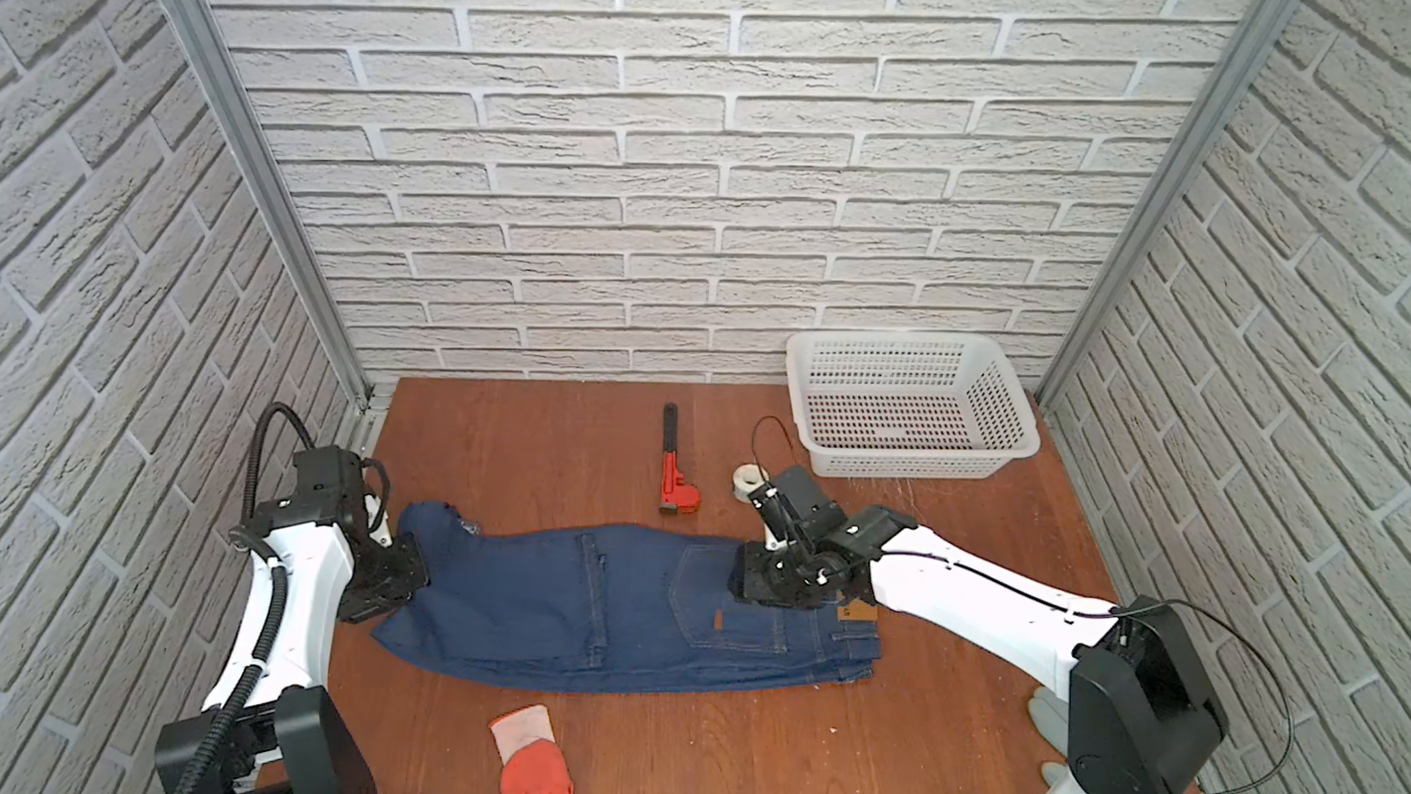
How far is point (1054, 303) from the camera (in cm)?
115.4
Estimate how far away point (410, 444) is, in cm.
116.8
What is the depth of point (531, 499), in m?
1.098
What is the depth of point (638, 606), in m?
0.974
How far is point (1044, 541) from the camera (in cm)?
106.5
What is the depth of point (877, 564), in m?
0.609
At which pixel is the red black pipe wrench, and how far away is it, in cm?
(677, 496), 109.1 cm
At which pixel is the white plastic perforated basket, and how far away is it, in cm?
(945, 404), 124.0 cm
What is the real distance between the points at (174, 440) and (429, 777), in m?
0.477
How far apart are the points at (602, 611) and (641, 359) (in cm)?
47.2
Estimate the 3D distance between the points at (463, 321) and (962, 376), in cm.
84.2
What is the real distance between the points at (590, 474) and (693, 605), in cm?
27.6
